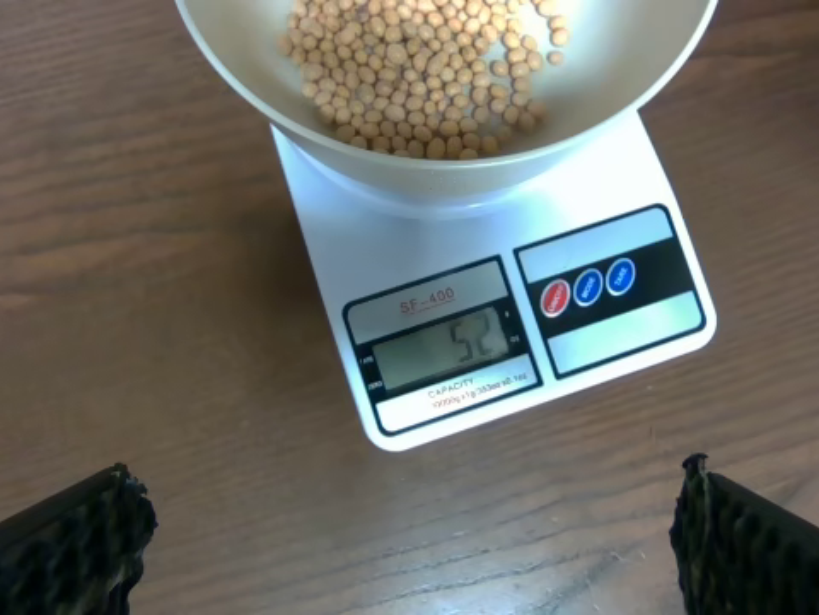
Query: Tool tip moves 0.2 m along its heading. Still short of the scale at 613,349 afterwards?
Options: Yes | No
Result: No
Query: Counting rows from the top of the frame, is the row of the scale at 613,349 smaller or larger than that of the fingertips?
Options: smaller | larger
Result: smaller
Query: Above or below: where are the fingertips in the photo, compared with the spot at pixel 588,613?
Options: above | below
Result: above
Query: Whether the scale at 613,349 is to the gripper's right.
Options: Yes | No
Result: Yes
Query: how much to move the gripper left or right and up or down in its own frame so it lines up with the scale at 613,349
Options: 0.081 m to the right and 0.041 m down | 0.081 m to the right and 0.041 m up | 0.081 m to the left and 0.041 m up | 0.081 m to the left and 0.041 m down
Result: 0.081 m to the right and 0.041 m down
